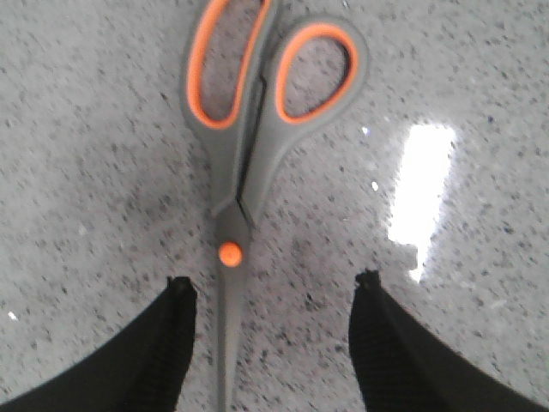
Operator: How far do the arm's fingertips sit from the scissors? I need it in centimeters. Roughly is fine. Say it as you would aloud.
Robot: nine centimetres
